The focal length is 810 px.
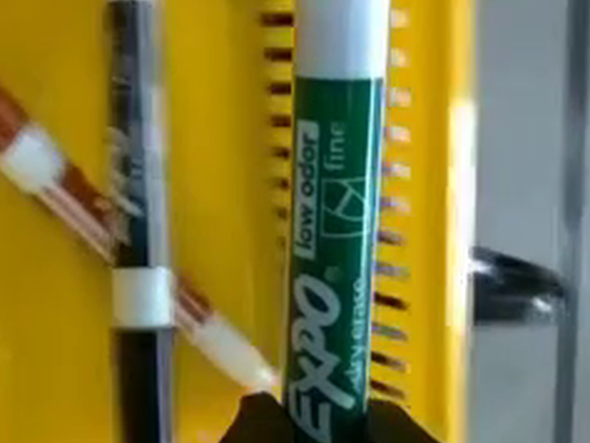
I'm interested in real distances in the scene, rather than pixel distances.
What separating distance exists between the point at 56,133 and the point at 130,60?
2.2 centimetres

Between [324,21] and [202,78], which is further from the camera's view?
[202,78]

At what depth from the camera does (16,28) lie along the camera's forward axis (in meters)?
0.150

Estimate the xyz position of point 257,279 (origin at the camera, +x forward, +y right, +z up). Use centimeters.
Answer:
(19.3, -0.9, -1.4)

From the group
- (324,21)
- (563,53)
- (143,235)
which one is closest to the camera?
(324,21)

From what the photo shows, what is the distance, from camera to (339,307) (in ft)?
0.292

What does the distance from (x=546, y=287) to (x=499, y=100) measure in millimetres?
1409

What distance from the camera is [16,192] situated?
0.510 feet

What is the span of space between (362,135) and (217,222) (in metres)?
0.101

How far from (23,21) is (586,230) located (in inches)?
71.21

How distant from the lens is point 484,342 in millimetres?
1692

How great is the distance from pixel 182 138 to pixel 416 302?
0.060 metres

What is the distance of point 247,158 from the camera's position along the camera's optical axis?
0.604 feet

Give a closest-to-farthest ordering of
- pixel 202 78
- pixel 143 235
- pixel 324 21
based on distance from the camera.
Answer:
pixel 324 21
pixel 143 235
pixel 202 78

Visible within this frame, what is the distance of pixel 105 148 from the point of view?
0.540ft

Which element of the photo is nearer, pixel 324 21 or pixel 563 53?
pixel 324 21

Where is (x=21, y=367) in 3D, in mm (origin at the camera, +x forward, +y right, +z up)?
(162, -57, -30)

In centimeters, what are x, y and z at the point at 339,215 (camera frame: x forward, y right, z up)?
(8.7, 0.5, 0.0)

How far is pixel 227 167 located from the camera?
0.182 meters

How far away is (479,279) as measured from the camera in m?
0.202

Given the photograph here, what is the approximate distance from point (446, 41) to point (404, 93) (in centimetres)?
1.3

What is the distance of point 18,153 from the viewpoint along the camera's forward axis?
0.482 feet
